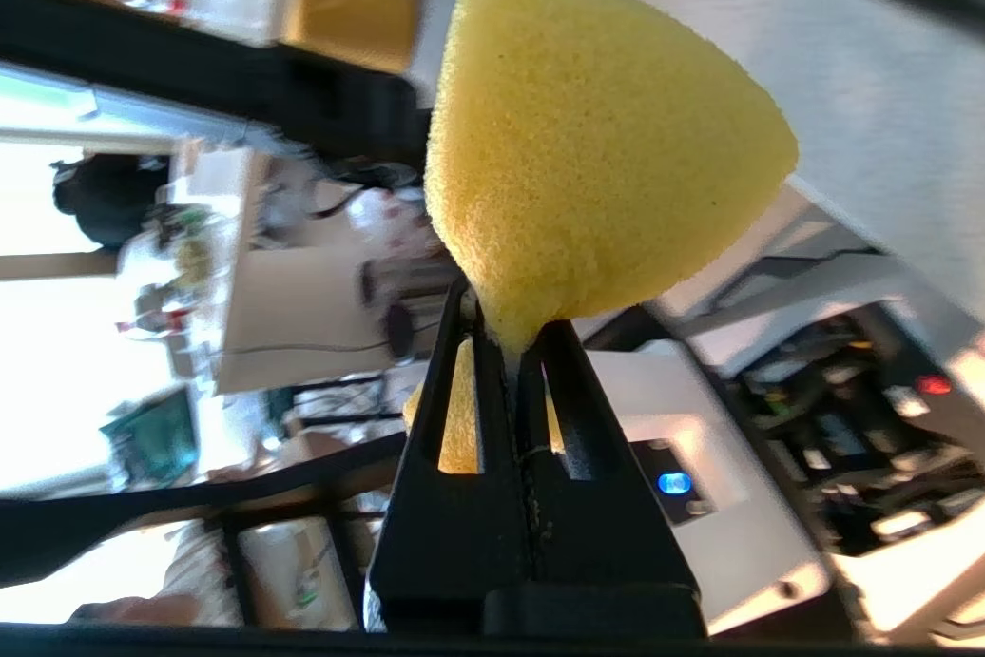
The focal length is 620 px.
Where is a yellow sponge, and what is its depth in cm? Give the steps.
Position in the image: (611, 146)
Opposite edges: (429, 209), (715, 47)
Size in pixels = sqrt((715 - 429)^2 + (209 - 47)^2) = 329 px
Actual size: about 5.0 cm
Distance = focal length * actual size / size in pixels = 620 * 5.0 / 329 = 9.4 cm
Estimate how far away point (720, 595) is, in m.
0.317
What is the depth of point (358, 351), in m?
1.901
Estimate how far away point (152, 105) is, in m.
0.436
